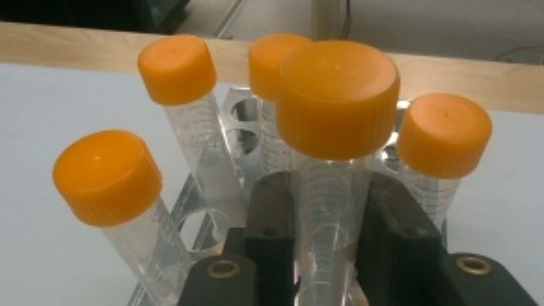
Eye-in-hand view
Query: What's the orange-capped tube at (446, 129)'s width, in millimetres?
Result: ~19 millimetres
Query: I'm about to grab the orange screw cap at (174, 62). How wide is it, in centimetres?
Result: ~2.0 centimetres
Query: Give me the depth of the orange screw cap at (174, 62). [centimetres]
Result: ~11.1 centimetres
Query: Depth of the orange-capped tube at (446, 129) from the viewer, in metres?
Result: ~0.094 metres
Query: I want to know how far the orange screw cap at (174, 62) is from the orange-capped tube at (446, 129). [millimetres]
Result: ~74 millimetres
